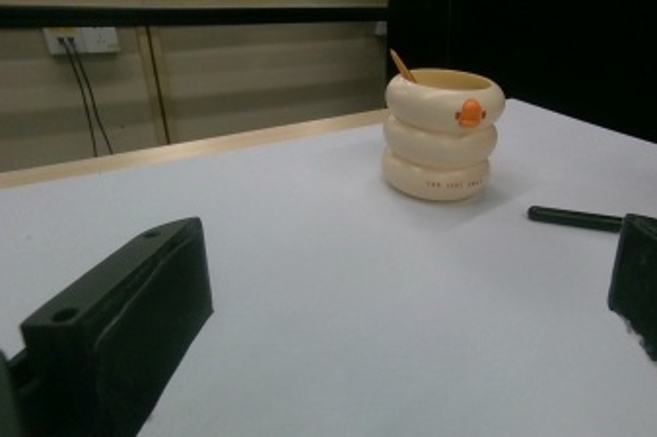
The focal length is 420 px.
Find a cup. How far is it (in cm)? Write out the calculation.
Position in the image: (446, 107)
Edge pixels: (383, 129), (496, 140)
Size in pixels = sqrt((496 - 383)^2 + (140 - 129)^2) = 114 px
Actual size: about 9.7 cm
Distance = focal length * actual size / size in pixels = 420 * 9.7 / 114 = 35.7 cm
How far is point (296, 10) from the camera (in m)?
1.204
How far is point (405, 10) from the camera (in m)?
1.411
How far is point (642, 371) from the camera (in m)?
0.225
